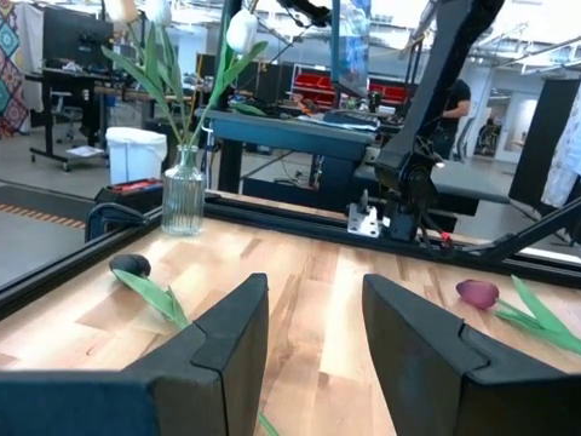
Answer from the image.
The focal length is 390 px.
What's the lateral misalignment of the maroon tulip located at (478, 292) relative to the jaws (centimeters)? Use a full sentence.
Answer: The lateral shift required before the jaws line up with the maroon tulip located at (478, 292) is 22.9 centimeters to the right.
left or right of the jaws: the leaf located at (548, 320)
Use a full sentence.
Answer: The lateral correction needed for the leaf located at (548, 320) is to the right.
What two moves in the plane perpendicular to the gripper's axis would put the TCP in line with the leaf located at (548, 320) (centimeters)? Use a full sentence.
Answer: The in-plane displacement from the gripper axis to the leaf located at (548, 320) amounts to 28.1 centimeters to the right and 19.1 centimeters down.
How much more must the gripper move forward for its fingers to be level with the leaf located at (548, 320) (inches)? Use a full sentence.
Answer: The approach-axis offset between the TCP and the leaf located at (548, 320) is 10.5 inches.
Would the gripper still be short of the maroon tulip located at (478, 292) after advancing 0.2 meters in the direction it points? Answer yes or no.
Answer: yes
